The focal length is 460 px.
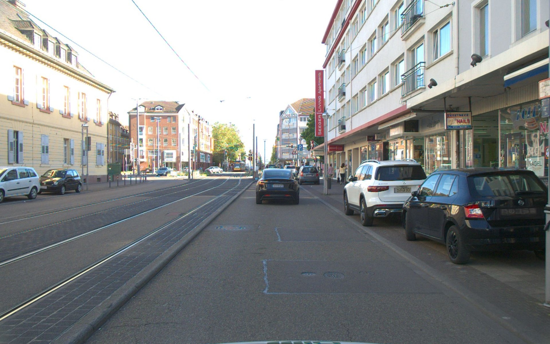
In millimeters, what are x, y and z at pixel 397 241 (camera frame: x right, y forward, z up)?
(2418, 9518, -1420)

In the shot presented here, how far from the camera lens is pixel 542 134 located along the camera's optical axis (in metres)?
13.2

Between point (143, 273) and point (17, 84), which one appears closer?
point (143, 273)

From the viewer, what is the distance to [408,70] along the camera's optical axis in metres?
22.0

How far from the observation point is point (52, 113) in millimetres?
34820

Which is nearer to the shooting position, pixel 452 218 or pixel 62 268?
pixel 62 268

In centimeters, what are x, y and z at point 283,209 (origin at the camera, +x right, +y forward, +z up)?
(14, 1686, -139)

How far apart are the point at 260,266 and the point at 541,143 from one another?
827cm

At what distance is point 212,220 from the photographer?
1277 cm

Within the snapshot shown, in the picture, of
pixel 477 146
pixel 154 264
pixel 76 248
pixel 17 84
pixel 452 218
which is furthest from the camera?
pixel 17 84

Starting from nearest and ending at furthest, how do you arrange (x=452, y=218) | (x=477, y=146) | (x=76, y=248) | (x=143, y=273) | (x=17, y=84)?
(x=143, y=273)
(x=452, y=218)
(x=76, y=248)
(x=477, y=146)
(x=17, y=84)

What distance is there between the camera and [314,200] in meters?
21.7

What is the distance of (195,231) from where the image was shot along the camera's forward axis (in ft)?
33.9

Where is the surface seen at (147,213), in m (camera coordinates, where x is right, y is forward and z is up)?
(-4.11, 14.37, -1.32)

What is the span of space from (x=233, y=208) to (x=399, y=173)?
7330 mm

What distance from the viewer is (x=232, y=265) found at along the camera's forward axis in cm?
728

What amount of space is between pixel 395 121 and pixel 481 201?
42.0 ft

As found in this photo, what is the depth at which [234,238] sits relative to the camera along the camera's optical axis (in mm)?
9894

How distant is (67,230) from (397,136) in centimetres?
1481

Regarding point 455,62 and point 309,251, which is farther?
point 455,62

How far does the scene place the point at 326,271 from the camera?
269 inches

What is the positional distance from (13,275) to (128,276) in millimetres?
1611

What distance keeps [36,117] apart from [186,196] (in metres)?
16.2
